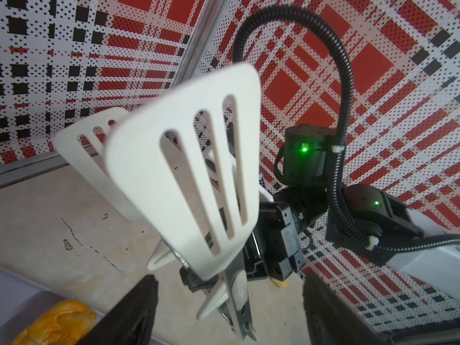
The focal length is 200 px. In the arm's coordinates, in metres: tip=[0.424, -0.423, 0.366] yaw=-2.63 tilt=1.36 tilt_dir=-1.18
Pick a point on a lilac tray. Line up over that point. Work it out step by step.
Lilac tray: at (7, 282)
Where the gripper would land: below the image
Offset right in the image ≈ -0.176 m
Offset up in the image ≈ 0.084 m
Image right, in the arm's axes = (cos(yaw), sin(yaw)) = (cos(-2.63), sin(-2.63)) = (-0.872, -0.490)
Image up, in the arm's axes = (-sin(yaw), cos(yaw)) = (0.490, -0.872)
Move = offset right · image right + offset up · image up = -0.176 · (-0.872, -0.490) + 0.084 · (0.490, -0.872) = (0.195, 0.013) m
New position = tip + move = (0.424, -0.423) + (0.195, 0.013) = (0.619, -0.410) m
Length of the move = √(0.195² + 0.013²) = 0.195 m
Lined up before the move (within 0.02 m)? 0.195 ≥ 0.02, so no
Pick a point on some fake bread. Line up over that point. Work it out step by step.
Fake bread: at (55, 321)
Where the gripper would land: below the image
Offset right in the image ≈ -0.092 m
Offset up in the image ≈ 0.040 m
Image right, in the arm's axes = (cos(yaw), sin(yaw)) = (cos(-2.63), sin(-2.63)) = (-0.872, -0.490)
Image up, in the arm's axes = (-sin(yaw), cos(yaw)) = (0.490, -0.872)
Move = offset right · image right + offset up · image up = -0.092 · (-0.872, -0.490) + 0.040 · (0.490, -0.872) = (0.100, 0.010) m
New position = tip + move = (0.424, -0.423) + (0.100, 0.010) = (0.524, -0.413) m
Length of the move = √(0.100² + 0.010²) = 0.100 m
Lined up before the move (within 0.02 m)? 0.100 ≥ 0.02, so no
